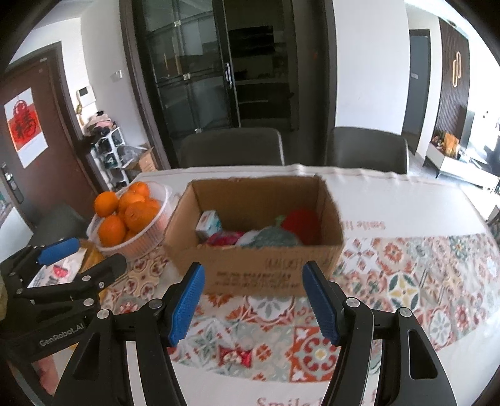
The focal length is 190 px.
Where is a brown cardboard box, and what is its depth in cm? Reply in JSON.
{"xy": [245, 203], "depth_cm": 35.4}
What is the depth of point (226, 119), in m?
1.405
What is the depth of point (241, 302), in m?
0.315
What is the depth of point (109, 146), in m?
1.307
